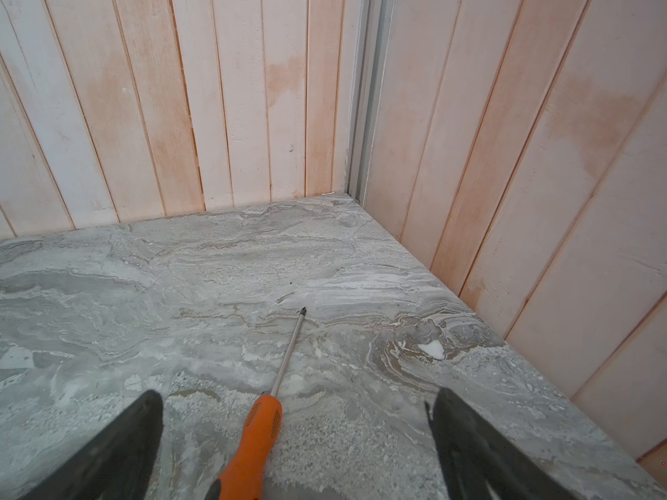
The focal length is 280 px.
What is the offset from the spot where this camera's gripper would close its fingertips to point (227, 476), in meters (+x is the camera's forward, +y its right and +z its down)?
(0.053, -0.043, 0.066)

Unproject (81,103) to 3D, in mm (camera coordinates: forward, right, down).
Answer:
(332, -341, -187)

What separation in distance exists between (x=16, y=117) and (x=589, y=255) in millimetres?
654

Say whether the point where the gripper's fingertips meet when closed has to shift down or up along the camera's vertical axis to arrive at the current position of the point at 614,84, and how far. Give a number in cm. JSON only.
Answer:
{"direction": "up", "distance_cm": 16.8}

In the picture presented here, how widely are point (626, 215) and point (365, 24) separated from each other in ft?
1.29

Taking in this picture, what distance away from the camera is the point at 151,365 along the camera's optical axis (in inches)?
8.51

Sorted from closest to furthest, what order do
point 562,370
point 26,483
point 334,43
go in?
point 26,483, point 562,370, point 334,43

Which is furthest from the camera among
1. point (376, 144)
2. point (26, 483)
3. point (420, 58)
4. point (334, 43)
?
point (376, 144)

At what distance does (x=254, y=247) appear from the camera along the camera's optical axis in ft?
1.20

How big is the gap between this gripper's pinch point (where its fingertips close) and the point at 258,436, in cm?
10.2

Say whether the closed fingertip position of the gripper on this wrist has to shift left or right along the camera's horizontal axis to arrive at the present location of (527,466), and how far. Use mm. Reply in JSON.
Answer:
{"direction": "right", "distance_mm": 56}

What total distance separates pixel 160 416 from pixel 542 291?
34.9 cm

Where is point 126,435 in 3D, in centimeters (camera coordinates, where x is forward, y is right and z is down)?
(6.5, -5.3, 4.4)

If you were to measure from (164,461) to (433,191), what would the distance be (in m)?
0.41

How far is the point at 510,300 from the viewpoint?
0.35 metres

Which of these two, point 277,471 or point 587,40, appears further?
point 587,40

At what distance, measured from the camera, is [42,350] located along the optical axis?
212 millimetres

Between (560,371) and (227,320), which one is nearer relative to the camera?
(227,320)

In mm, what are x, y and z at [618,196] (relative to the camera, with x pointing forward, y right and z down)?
(254, 222, -40)

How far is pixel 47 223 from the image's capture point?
0.37 m

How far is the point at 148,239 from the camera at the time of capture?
1.157 ft

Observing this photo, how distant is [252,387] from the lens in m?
0.22

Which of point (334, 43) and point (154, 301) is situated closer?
point (154, 301)

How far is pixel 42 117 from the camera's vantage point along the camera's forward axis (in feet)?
1.05

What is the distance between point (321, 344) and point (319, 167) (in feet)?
1.17

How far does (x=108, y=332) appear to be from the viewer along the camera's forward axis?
0.23 m

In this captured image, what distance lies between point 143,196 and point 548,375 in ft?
1.87
